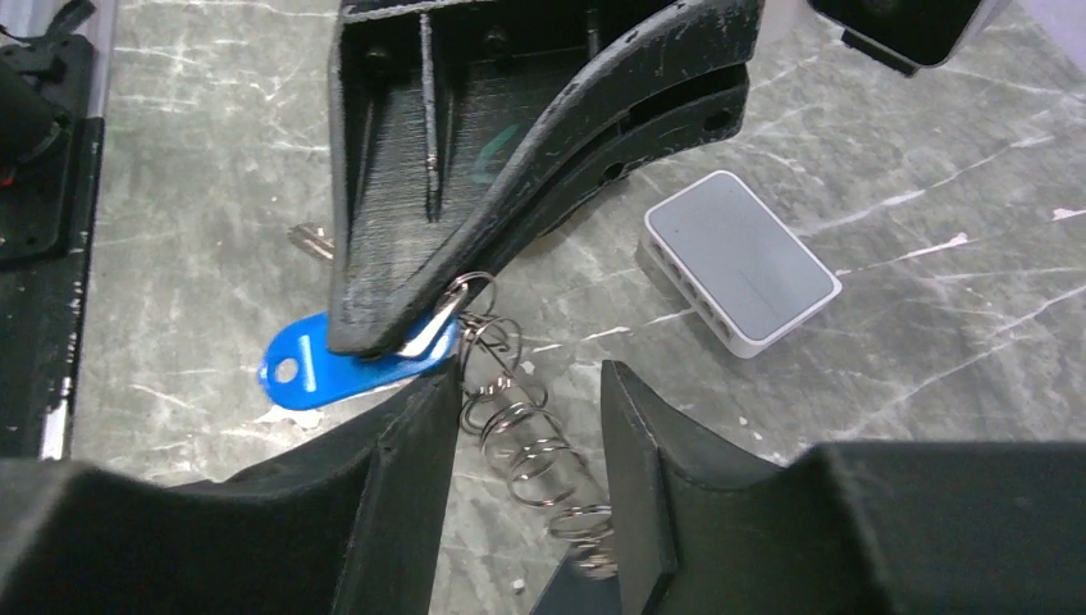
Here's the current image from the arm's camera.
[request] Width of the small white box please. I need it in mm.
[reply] Probably around 73 millimeters.
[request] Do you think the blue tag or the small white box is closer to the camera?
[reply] The nearer one is the blue tag.
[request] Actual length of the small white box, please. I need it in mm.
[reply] Around 105 millimeters long.
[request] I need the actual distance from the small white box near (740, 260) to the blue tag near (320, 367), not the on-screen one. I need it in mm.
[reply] My estimate is 255 millimeters.
